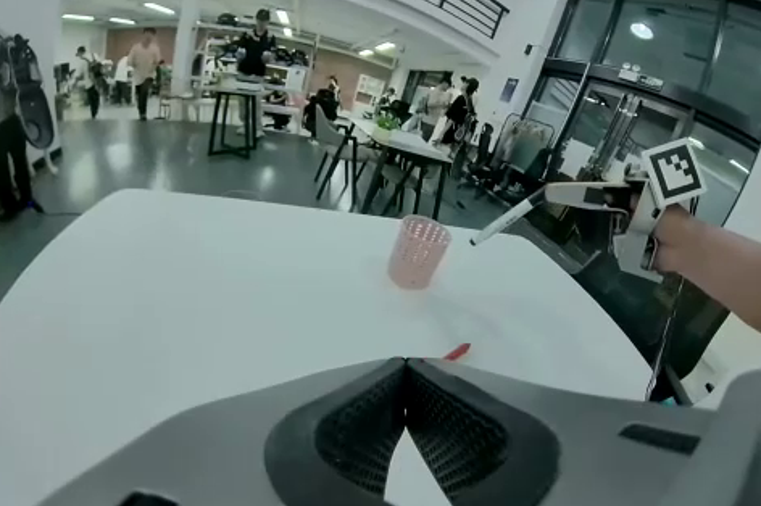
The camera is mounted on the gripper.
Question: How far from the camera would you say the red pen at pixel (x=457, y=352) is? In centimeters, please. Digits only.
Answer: 31.5

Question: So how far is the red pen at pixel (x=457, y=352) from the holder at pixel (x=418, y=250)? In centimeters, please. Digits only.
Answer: 16.1

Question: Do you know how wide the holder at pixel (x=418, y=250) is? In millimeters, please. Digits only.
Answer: 83

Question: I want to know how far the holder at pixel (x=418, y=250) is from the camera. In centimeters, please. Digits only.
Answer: 38.0

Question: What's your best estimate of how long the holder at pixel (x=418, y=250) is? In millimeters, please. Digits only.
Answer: 130

